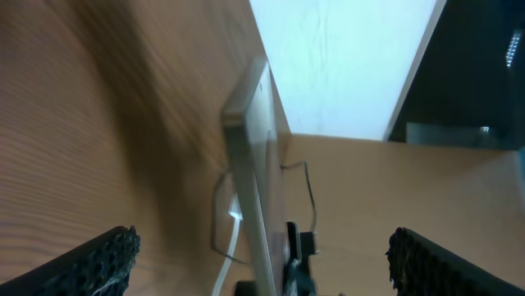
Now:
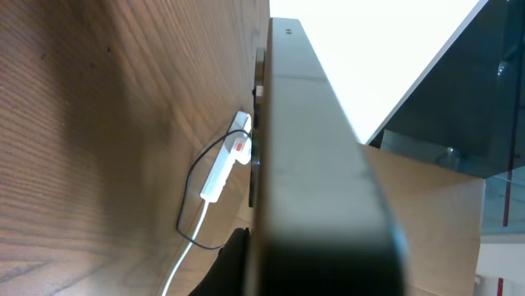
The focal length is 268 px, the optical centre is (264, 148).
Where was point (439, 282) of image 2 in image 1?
[491, 266]
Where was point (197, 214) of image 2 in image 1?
[230, 231]
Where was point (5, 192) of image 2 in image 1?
[74, 219]
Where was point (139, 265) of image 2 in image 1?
[184, 282]
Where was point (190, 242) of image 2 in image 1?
[229, 259]
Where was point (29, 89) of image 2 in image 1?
[81, 138]
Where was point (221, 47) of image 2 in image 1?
[222, 78]
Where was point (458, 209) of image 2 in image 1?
[494, 186]
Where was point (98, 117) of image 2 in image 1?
[131, 152]
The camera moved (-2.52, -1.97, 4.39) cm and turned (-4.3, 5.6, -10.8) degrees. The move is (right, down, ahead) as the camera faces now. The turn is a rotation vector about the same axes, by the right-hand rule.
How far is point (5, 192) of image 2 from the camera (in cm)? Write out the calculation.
Same point in image 1: (74, 219)
Lens distortion: small
Without the rotation = (74, 219) rotated by (4.3, -5.6, 10.8) degrees = (25, 161)
Disparity in y = 161 - 192 = -31 px
Pixels from centre = 161 - 148 = 13 px
Depth = (focal length * move down - pixels from centre * move ahead) / disparity = (268 * (-1.97) - 13 * 4.39) / (-31) = (-527.96 - 57.07) / (-31) = -585.03 / (-31) = 18.9 cm
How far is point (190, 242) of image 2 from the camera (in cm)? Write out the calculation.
Same point in image 1: (229, 259)
Lens distortion: small
Without the rotation = (229, 259) rotated by (4.3, -5.6, 10.8) degrees = (185, 227)
Disparity in y = 227 - 242 = -15 px
Pixels from centre = 227 - 148 = 79 px
Depth = (focal length * move down - pixels from centre * move ahead) / disparity = (268 * (-1.97) - 79 * 4.39) / (-15) = (-527.96 - 346.81) / (-15) = -874.77 / (-15) = 58.3 cm
